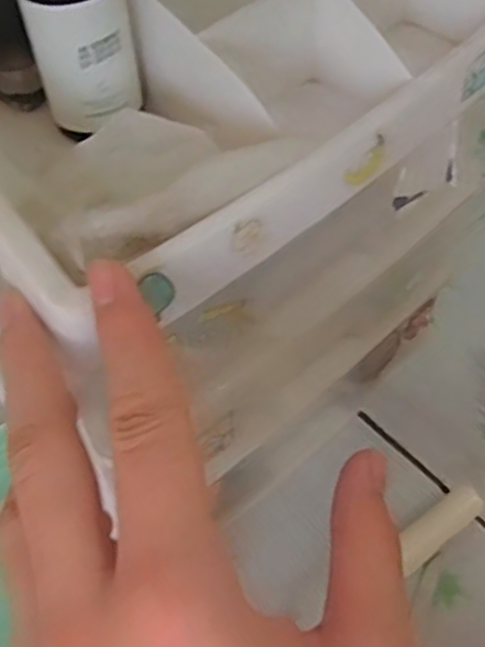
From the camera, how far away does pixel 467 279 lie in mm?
512

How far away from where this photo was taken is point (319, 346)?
14.90 inches

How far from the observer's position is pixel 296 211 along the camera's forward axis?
260mm

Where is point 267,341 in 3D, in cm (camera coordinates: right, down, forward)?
(1.0, 0.8, 31.3)

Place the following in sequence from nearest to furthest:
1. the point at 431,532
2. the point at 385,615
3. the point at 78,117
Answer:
the point at 385,615 < the point at 78,117 < the point at 431,532

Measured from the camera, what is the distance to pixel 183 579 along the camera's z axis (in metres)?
0.17

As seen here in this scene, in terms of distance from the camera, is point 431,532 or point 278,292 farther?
point 431,532

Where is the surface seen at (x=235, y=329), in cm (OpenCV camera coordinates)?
(-0.3, 0.2, 29.3)

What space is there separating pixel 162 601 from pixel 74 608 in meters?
0.02

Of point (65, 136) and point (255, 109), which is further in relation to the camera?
point (65, 136)

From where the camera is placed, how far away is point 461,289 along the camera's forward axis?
510 millimetres

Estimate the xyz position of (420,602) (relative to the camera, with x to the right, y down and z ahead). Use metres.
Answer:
(0.091, 0.143, 0.386)

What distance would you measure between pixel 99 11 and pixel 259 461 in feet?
0.84

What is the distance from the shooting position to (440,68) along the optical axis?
0.28 m

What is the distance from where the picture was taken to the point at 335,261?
326mm

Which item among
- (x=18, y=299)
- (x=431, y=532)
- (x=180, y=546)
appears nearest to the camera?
(x=180, y=546)

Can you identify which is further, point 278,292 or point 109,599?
point 278,292

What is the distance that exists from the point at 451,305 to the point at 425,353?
0.04 m

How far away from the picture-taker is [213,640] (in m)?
0.17

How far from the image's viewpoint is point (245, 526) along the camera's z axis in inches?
15.88

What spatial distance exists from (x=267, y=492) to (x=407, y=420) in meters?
0.10

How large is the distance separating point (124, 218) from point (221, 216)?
0.03m

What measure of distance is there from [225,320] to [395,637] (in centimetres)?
13.0
